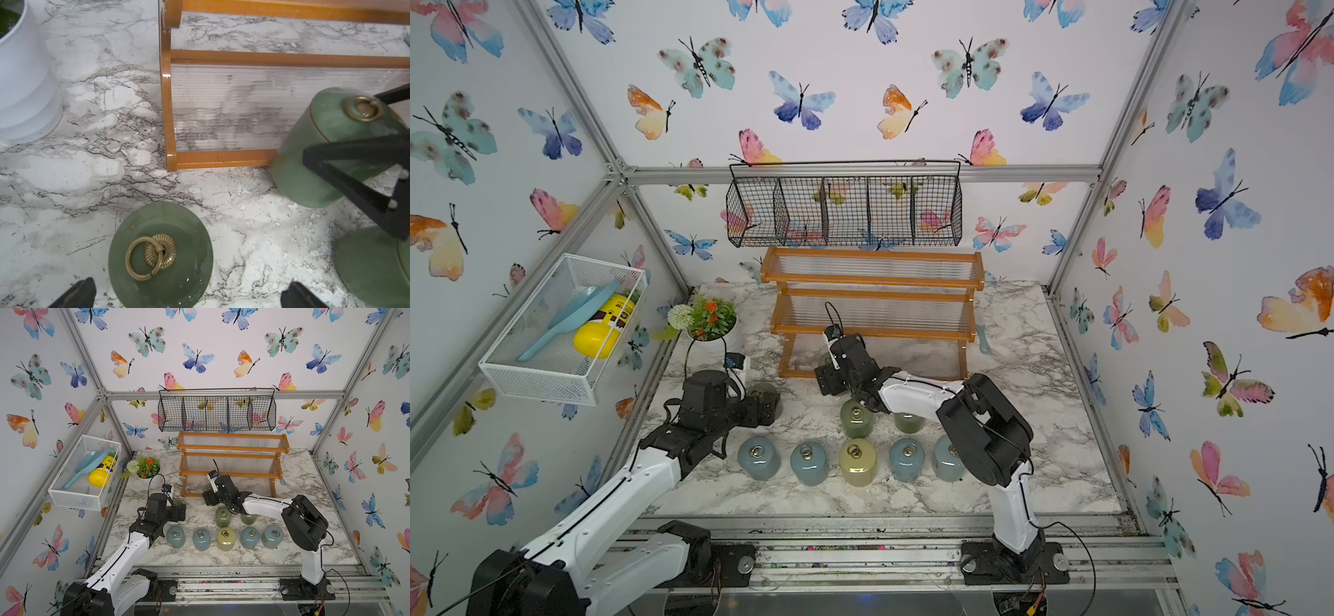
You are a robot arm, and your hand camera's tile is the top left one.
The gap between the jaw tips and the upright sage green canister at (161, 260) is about four centimetres.
